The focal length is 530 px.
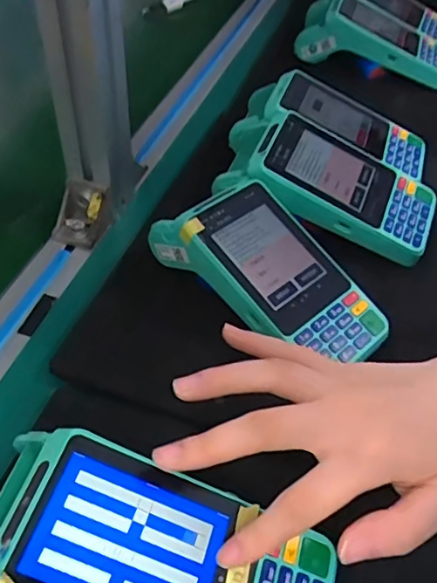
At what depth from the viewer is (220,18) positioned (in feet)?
3.031

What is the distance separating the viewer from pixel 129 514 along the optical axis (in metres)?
0.236

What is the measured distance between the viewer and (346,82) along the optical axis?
0.663m

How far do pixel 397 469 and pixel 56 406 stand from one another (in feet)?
0.674

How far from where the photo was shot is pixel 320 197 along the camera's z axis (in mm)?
409

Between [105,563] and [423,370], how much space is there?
176mm

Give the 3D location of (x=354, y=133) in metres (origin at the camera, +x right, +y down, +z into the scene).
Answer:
(0.132, -0.153, 0.523)

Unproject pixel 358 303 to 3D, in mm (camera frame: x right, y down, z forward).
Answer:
(94, 8, 358)

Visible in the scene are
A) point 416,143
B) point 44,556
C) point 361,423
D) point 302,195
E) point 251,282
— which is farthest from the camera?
point 416,143

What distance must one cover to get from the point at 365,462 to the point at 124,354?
18.7cm

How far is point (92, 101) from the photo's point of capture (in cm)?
38.5

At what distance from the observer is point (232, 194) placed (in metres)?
0.382

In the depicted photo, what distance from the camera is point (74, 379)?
344 mm

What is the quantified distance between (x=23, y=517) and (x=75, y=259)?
0.795ft

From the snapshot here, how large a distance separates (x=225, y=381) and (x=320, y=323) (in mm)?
123

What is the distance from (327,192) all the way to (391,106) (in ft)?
1.146

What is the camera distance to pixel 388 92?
2.213ft

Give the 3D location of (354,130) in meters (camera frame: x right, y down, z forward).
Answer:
(0.132, -0.156, 0.522)

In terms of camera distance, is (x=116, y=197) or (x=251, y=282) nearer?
(x=251, y=282)

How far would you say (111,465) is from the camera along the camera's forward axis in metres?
0.244

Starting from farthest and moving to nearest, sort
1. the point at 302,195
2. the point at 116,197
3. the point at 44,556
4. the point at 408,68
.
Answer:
1. the point at 408,68
2. the point at 116,197
3. the point at 302,195
4. the point at 44,556

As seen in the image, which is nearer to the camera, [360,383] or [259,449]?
[259,449]
